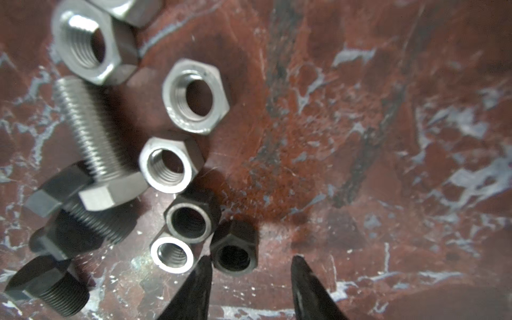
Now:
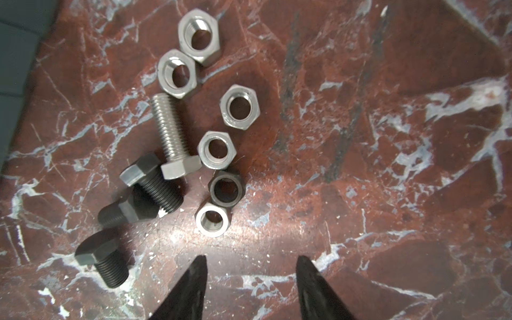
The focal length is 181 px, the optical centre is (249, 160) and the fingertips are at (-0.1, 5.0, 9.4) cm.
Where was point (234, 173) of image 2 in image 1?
[199, 198]
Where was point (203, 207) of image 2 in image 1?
[160, 238]
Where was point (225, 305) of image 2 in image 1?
out of view
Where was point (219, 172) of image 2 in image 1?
[177, 198]
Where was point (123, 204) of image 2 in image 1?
[42, 238]
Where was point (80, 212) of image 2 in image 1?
[20, 229]
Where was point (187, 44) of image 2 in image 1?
out of view
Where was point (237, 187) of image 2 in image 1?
[204, 219]
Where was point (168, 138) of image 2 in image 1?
[91, 147]
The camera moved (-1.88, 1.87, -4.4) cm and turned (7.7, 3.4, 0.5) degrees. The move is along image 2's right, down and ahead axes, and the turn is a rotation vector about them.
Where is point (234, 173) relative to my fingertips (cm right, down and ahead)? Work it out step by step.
Match in image 1: (199, 198)
Lens distortion: small
Without the rotation = (199, 198) rotated by (-7.7, -3.4, -0.5) degrees = (185, 226)
Parallax in y = 226 - 173 = 53 px
Pixels from centre = 226 - 160 = 66 px
Depth = (focal length × move down - pixels from centre × move ahead) / parallax = (181 × 1.87 - 66 × (-4.4)) / 53 = (338.47 - (-290.4)) / 53 = 628.87 / 53 = 11.9 cm
Right of the camera = (x - centre x) × depth / focal length = (234 - 249) × 11.9 / 181 = -1.0 cm
Down from the camera = (y - centre y) × depth / focal length = (173 - 160) × 11.9 / 181 = 0.9 cm
Offset = (right, down, depth) - fingertips = (-1.0, 0.9, 11.9) - (-0.1, 5.0, 9.4) = (-0.9, -4.1, 2.5) cm
Is that point where the fingertips would close? no
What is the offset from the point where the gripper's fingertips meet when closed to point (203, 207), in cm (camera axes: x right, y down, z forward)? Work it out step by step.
Match in image 1: (160, 238)
Lens distortion: small
Without the rotation = (160, 238) rotated by (-7.7, -3.4, -0.5) degrees = (140, 273)
Parallax in y = 273 - 207 = 66 px
Pixels from centre = 273 - 160 = 113 px
Depth = (focal length × move down - pixels from centre × move ahead) / parallax = (181 × 1.87 - 113 × (-4.4)) / 66 = (338.47 - (-497.2)) / 66 = 835.67 / 66 = 12.7 cm
Right of the camera ≈ -3.2 cm
Down from the camera ≈ 3.1 cm
Offset = (right, down, depth) - fingertips = (-3.2, 3.1, 12.7) - (-0.1, 5.0, 9.4) = (-3.1, -1.9, 3.3) cm
Is that point where the fingertips would close? no
